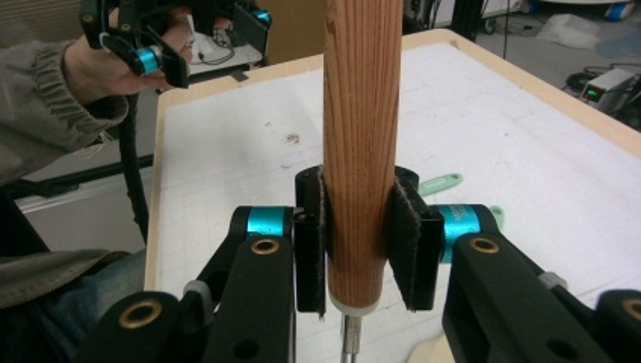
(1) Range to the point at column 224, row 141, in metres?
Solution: 0.440 m.
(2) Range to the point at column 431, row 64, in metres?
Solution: 0.546 m.
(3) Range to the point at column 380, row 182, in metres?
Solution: 0.078 m.
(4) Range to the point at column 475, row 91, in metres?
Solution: 0.473 m.
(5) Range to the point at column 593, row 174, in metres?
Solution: 0.338 m.
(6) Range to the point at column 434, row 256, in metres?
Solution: 0.075 m.
